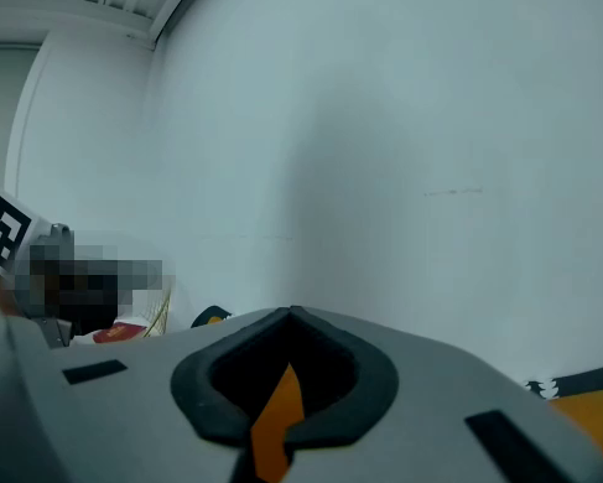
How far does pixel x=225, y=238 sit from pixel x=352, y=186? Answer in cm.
45.8cm

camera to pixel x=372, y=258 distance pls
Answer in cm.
37.0cm

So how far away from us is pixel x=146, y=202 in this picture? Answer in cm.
106.1cm

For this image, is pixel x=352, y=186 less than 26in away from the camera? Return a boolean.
true

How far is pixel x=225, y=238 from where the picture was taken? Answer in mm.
622mm

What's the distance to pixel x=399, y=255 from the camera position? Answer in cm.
34.0cm

